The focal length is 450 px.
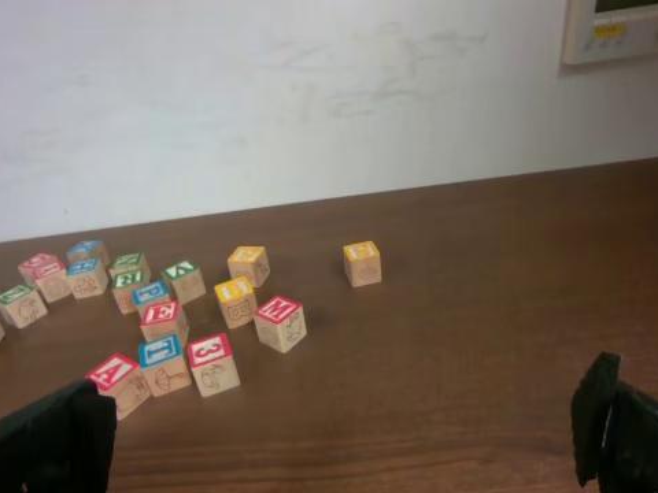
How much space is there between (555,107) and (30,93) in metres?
0.671

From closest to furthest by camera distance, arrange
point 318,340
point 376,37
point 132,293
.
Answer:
point 318,340, point 132,293, point 376,37

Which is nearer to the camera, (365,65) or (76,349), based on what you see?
(76,349)

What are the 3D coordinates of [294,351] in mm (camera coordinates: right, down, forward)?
(-29, 86, 364)

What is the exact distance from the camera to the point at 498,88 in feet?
1.876

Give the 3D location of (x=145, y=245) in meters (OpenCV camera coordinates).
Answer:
(-0.235, -0.001, 0.566)

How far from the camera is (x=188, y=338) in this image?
1.293 ft

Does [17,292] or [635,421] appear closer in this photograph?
[635,421]

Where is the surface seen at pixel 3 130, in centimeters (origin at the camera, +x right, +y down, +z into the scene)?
(-41.8, -14.9, 55.8)

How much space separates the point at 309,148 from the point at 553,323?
0.368m

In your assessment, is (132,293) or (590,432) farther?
(132,293)

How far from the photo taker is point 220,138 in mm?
580

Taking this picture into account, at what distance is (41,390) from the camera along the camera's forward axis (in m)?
0.356

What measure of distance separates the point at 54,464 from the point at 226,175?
0.551 metres

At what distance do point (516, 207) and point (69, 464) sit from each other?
1.791ft

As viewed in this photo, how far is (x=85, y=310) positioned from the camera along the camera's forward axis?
1.485ft

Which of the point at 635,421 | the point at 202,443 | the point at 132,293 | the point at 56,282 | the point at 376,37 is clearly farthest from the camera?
the point at 376,37

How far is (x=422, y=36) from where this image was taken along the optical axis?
1.756ft

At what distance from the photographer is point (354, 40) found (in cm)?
53.2

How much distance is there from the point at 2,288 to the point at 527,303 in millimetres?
570

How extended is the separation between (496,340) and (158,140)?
0.471 metres

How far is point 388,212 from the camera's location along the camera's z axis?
0.571m

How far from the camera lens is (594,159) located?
2.061 ft
